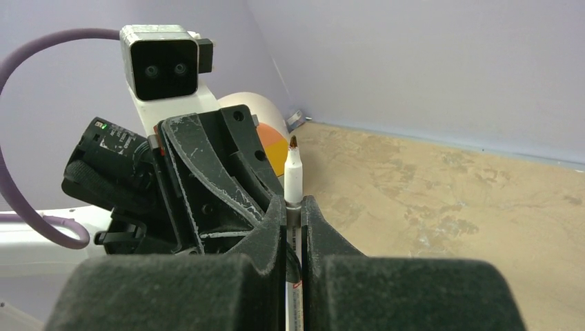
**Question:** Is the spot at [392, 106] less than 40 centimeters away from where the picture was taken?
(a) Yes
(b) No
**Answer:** b

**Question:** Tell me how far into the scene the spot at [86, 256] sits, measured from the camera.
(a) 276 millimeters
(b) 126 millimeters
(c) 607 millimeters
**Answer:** a

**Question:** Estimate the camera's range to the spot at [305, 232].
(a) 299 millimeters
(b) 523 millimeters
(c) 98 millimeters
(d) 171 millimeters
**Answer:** c

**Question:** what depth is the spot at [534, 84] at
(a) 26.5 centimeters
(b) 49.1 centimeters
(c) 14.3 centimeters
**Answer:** b

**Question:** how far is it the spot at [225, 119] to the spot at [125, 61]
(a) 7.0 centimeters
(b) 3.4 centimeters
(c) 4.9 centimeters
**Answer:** a

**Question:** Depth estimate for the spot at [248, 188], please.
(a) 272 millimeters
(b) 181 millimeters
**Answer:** b

